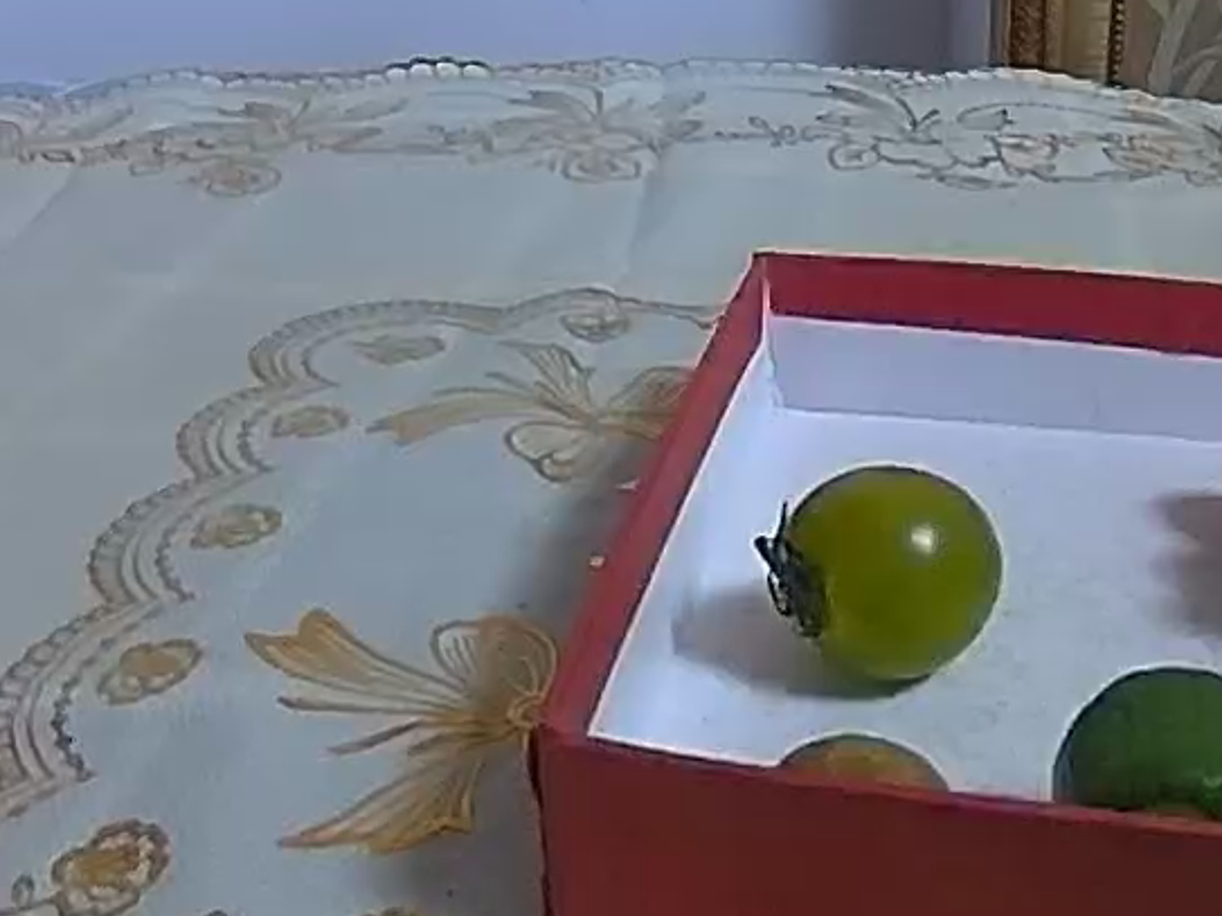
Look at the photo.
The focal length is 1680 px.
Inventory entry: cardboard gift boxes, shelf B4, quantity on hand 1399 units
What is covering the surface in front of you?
A pale tablecloth with a floral and bow pattern
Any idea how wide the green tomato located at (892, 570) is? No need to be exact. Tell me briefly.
I'd estimate 3 centimeters.
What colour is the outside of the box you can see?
The outside of the box is red.
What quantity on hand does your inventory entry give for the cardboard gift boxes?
1399 units
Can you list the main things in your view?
An open box, some round fruits, a patterned tablecloth
